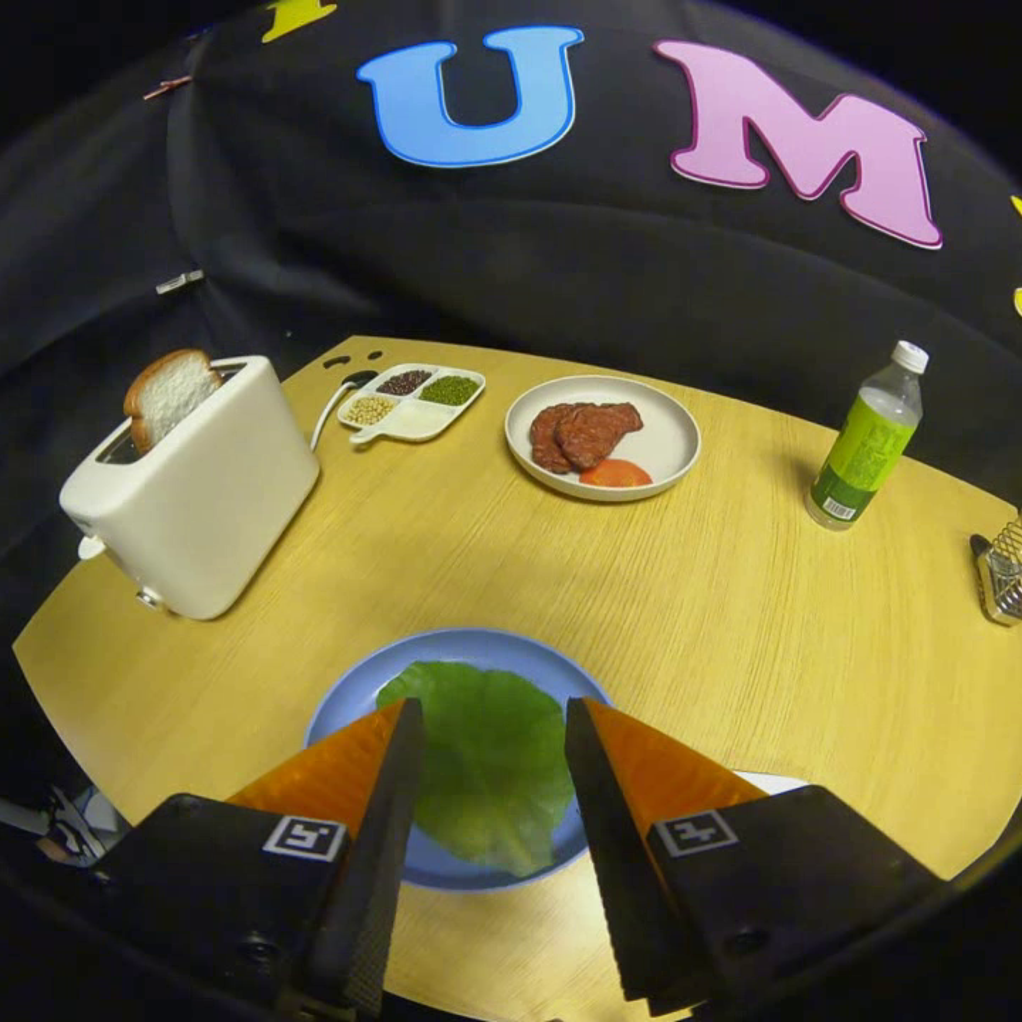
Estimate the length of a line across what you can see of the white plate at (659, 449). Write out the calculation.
Actual size: about 20.7 cm
Edge pixels: (506, 424), (699, 452)
Size in the image = sqrt((699 - 506)^2 + (452 - 424)^2) = 195 px
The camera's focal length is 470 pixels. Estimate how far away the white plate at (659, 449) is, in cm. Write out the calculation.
Depth = focal length * actual size / size in the image = 470 * 20.7 / 195 = 49.9 cm
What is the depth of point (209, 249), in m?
0.643
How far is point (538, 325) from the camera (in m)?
0.624
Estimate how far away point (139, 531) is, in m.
0.261
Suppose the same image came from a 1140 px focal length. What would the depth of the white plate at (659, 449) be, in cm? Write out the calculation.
Depth = focal length * actual size / size in the image = 1140 * 20.7 / 195 = 121.0 cm
